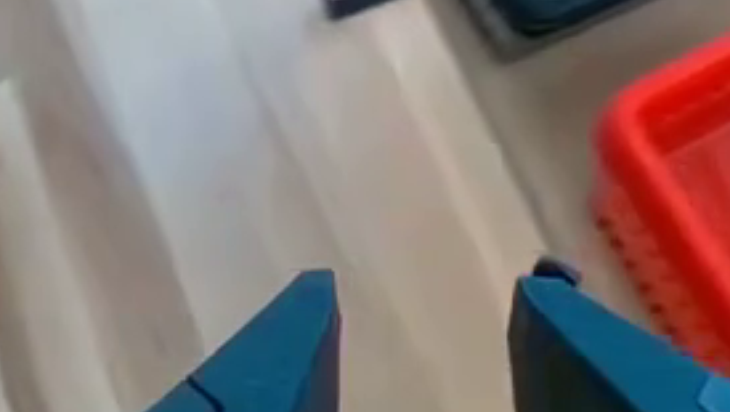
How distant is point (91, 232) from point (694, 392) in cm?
36.3

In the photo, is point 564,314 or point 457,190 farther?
point 457,190

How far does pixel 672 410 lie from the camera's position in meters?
0.071

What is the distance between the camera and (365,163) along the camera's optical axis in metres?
0.423

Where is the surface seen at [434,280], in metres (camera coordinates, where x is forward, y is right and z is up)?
(0.411, 0.032, -0.035)

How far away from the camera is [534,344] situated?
0.094 meters

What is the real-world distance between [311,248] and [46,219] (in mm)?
125

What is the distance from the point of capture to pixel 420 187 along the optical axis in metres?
0.422

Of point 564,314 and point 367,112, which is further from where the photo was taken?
point 367,112

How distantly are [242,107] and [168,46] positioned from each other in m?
0.051

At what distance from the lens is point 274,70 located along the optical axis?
0.432 m

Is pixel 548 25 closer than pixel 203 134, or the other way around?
pixel 548 25

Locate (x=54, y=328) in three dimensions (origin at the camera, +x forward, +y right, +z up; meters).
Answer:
(0.389, -0.141, -0.055)

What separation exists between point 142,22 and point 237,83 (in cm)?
6.0

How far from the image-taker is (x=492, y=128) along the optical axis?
28.1 cm

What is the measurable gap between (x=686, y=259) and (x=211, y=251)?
0.252 metres

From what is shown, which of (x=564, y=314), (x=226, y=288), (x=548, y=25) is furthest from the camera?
(x=226, y=288)

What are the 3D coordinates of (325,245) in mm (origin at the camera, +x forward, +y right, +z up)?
(410, -19, -18)

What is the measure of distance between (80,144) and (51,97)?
3.0 centimetres

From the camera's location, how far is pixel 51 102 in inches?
16.42

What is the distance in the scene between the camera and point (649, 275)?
0.763ft

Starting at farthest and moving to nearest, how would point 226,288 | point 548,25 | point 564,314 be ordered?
point 226,288
point 548,25
point 564,314

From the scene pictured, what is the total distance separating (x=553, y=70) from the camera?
0.281m
